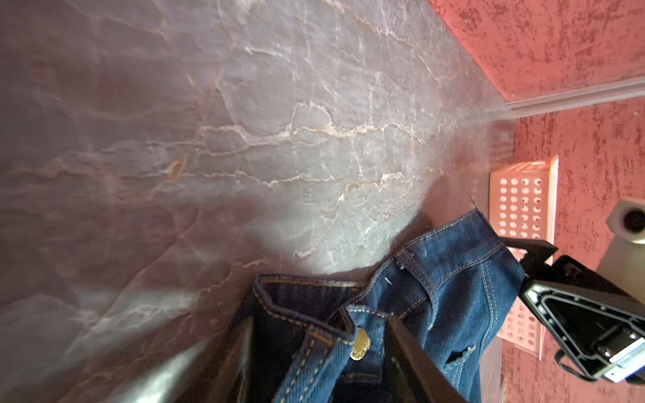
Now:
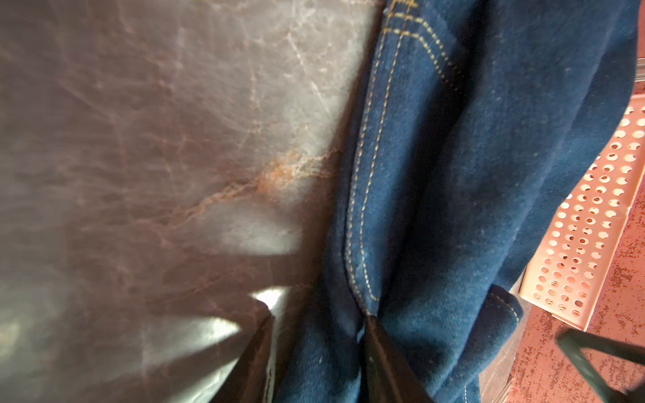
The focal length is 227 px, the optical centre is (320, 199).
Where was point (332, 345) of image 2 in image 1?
moved
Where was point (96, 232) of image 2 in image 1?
out of view
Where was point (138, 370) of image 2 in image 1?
out of view
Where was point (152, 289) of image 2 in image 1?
out of view
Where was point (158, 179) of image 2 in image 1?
out of view
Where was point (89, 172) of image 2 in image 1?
out of view
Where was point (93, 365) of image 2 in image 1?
out of view
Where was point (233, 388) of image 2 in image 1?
on the gripper
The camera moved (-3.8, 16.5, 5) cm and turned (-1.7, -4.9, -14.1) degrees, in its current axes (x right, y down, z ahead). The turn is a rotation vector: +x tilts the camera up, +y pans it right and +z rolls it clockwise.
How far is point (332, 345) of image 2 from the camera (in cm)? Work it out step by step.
Same point in image 1: it moved, so can't triangulate
Depth ≈ 8.6 cm
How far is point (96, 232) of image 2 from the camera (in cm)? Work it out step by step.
Same point in image 1: out of view, so can't triangulate
Depth ≈ 5.8 cm
